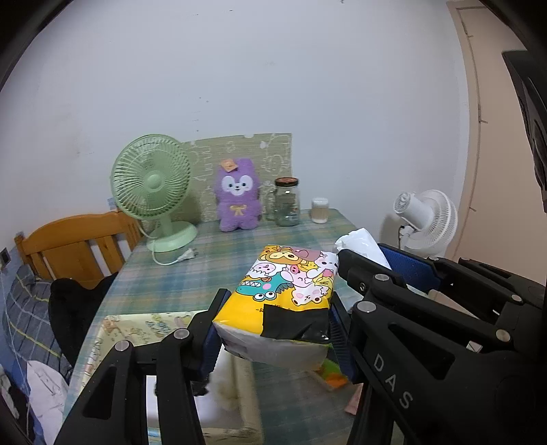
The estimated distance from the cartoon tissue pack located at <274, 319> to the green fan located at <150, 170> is 48 cm.
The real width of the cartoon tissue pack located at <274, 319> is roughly 5 cm.
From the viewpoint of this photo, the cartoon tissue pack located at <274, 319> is 9 cm away.
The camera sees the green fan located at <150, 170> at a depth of 41 cm.
